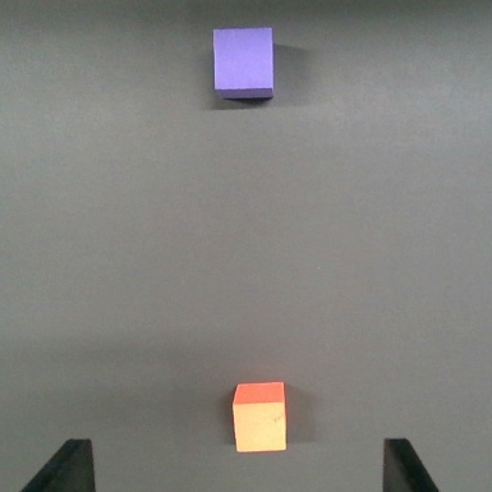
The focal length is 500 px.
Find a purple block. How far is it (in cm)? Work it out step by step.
Position in the image: (242, 50)
Endpoints: (215, 63), (272, 63)
Span in pixels = 272 - 215 = 57 px
Physical span ≈ 6.0 cm
Depth = focal length · physical span / span in pixels = 500 · 6.0 / 57 = 52.6 cm
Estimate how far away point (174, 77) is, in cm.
57.1
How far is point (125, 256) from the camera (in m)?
0.62
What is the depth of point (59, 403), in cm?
65.9
